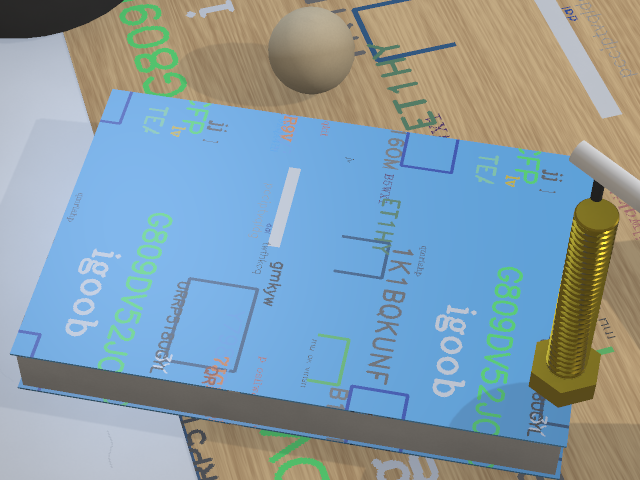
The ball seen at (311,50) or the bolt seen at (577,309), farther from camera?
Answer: The ball
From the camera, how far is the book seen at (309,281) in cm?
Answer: 71.9 centimetres
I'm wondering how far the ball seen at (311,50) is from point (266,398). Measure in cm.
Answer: 19.3 centimetres
